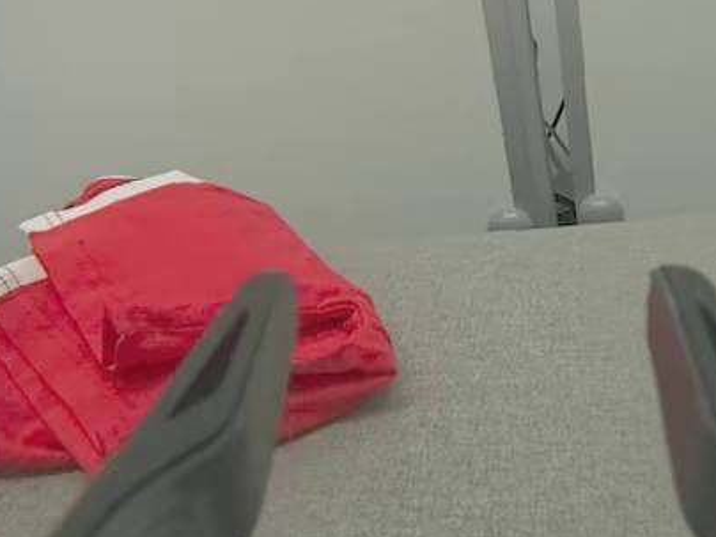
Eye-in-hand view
So which is further, the garment seen at (124, 309) or point (598, 132)?
Answer: point (598, 132)
So which is further, point (71, 334) or point (296, 488)?
Answer: point (71, 334)
So which is further, point (360, 458) or point (185, 424)?
Answer: point (360, 458)
So which is further, point (422, 365) or point (502, 220)?
Answer: point (502, 220)
